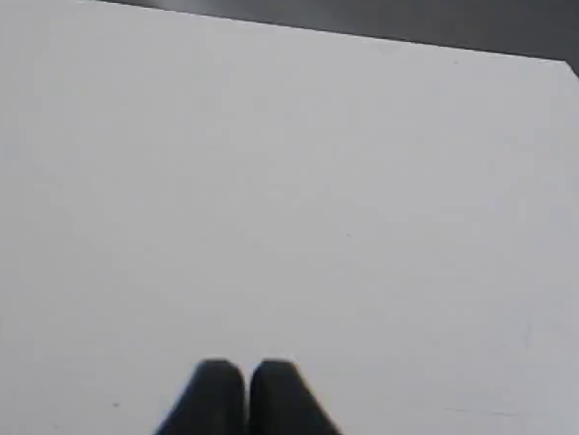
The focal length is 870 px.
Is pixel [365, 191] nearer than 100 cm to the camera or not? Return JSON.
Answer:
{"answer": true}
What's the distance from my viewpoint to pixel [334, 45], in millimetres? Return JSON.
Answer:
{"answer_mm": 685}
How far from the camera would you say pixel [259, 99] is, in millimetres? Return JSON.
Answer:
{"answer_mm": 584}
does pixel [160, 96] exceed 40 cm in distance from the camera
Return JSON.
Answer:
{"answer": true}
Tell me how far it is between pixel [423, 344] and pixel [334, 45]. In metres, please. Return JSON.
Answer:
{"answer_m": 0.338}
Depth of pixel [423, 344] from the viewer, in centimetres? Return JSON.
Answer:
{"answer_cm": 40.8}
